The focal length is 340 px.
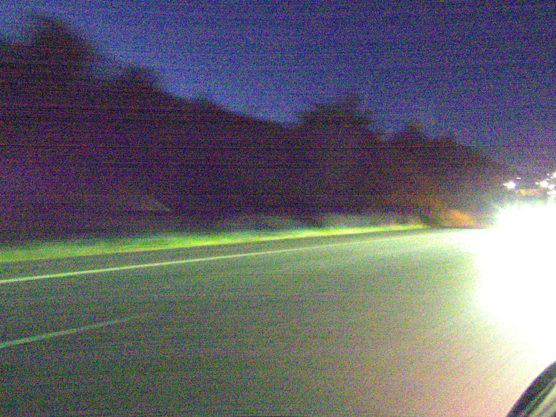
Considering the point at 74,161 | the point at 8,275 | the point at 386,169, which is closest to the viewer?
the point at 8,275

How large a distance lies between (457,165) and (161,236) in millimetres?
42448

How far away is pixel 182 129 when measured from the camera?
20.3m

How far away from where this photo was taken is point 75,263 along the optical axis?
8.53 metres

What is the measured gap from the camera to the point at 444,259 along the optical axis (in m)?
9.64

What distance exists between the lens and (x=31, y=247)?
31.9 feet

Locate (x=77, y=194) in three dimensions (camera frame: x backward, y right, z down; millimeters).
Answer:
(-14521, -8530, -564)

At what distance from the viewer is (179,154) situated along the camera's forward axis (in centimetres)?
1771

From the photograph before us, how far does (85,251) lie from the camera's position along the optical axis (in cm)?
1043

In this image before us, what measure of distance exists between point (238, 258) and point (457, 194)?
3681 centimetres

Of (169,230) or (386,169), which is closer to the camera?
(169,230)

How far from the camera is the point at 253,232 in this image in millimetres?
15180

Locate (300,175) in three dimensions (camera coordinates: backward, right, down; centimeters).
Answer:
(-2637, 171, -243)

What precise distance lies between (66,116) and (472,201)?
4243 centimetres

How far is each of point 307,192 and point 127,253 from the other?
52.4 ft

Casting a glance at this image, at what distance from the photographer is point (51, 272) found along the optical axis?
747 centimetres

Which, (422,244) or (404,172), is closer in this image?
(422,244)

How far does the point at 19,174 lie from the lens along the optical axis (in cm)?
1402

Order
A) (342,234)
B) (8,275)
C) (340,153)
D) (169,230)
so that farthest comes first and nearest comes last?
(340,153) → (342,234) → (169,230) → (8,275)

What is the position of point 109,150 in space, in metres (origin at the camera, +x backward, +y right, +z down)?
(-16.72, -8.25, -2.73)

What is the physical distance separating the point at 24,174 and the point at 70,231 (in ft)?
19.2

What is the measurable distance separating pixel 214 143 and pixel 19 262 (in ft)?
41.2

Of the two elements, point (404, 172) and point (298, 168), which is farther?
point (404, 172)
